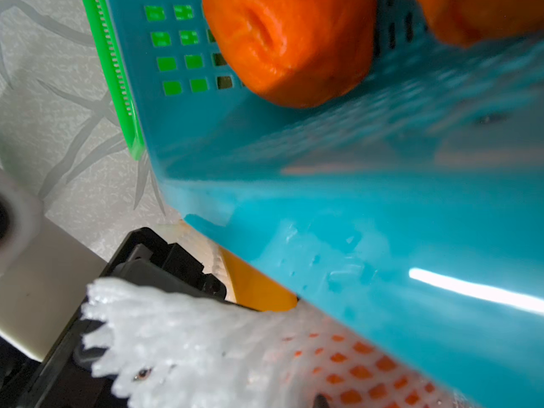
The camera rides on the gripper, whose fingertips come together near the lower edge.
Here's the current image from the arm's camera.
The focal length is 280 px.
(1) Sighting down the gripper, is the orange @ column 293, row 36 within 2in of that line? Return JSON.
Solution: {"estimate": false}
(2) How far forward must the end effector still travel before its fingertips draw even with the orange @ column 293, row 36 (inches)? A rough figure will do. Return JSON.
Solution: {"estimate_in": 2}
